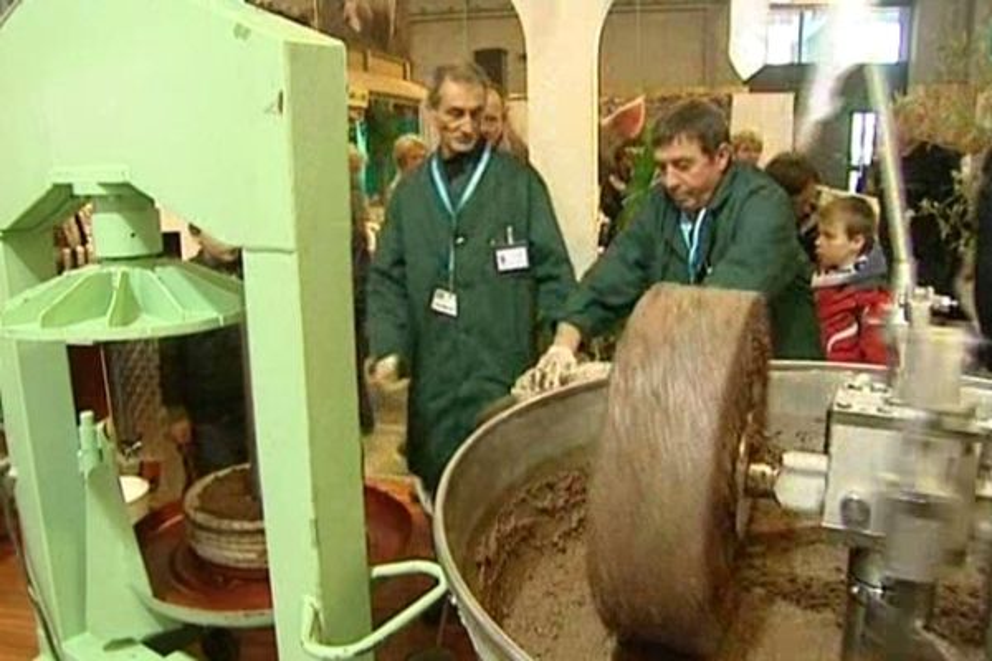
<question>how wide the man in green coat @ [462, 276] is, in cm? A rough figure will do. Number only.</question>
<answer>57</answer>
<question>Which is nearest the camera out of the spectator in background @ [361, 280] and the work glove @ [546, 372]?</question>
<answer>work glove</answer>
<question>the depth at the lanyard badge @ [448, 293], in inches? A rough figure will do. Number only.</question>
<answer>158</answer>
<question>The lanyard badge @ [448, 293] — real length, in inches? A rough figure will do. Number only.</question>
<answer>20</answer>
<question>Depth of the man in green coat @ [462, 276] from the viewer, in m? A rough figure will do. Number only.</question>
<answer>3.99</answer>
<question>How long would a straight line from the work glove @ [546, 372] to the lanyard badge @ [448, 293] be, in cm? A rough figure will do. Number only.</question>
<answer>109</answer>
